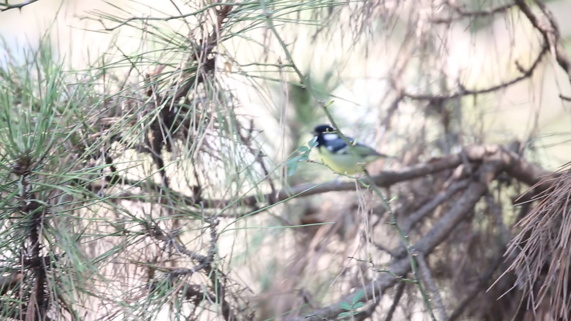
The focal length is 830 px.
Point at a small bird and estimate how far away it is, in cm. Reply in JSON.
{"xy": [342, 151], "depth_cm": 104.4}
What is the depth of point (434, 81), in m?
0.719
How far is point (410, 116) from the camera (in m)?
0.750
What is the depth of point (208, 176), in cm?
55.5
